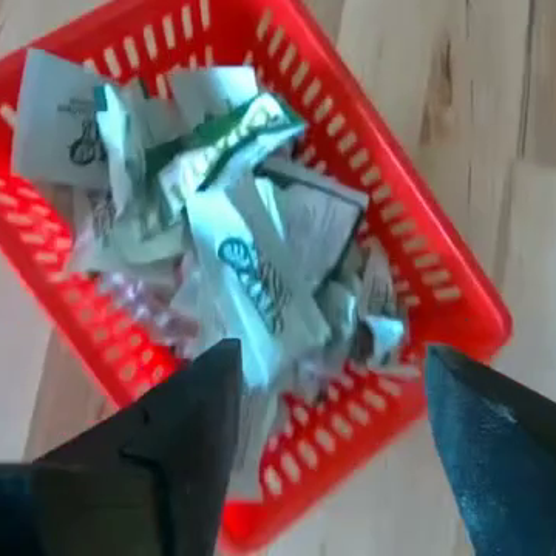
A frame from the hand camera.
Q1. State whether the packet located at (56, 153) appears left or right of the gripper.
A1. Left.

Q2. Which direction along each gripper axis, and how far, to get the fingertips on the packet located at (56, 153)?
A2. Left 3.3 inches, up 1.6 inches, forward 2.4 inches.

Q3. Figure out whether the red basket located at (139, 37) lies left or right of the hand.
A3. Left.

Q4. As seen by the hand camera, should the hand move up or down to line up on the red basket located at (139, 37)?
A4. Up.

